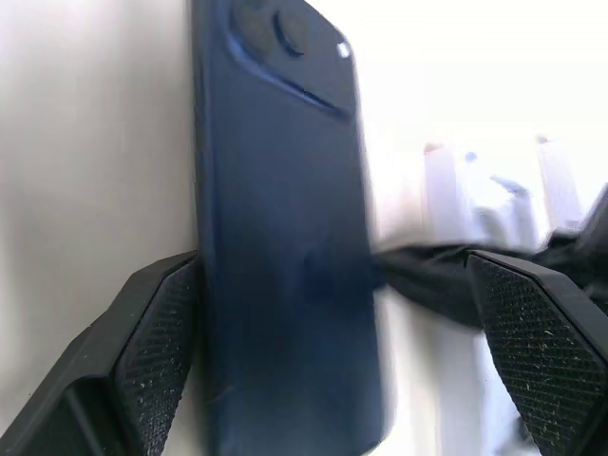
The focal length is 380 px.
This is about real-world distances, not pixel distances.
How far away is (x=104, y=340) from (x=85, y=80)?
0.067 meters

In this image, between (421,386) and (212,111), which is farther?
(421,386)

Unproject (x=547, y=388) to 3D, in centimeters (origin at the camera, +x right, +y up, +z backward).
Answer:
(4.5, -3.0, -6.9)

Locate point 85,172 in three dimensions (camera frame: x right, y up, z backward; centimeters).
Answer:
(-5.2, 1.4, -8.9)

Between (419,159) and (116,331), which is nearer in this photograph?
(116,331)

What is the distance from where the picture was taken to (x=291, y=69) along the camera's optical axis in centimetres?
12.2

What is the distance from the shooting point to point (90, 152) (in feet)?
0.296

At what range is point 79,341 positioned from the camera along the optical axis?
0.202 ft

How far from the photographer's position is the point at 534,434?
0.072 m

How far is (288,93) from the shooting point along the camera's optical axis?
12.0 centimetres

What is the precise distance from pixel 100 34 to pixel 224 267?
0.069m

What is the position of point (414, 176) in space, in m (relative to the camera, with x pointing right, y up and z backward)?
(0.062, 0.030, -0.210)

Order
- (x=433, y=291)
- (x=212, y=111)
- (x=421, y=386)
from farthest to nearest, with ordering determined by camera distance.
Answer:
(x=421, y=386) → (x=433, y=291) → (x=212, y=111)

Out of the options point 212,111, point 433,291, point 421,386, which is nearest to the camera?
point 212,111

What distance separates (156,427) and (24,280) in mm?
44

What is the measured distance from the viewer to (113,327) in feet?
0.205

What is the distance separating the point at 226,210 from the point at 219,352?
0.034 m

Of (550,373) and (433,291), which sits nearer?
(550,373)

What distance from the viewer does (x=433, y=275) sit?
0.430 ft

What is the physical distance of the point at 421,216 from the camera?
0.679 feet

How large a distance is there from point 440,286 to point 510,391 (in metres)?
0.052

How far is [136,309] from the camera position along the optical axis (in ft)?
0.215

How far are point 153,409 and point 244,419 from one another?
0.030 metres
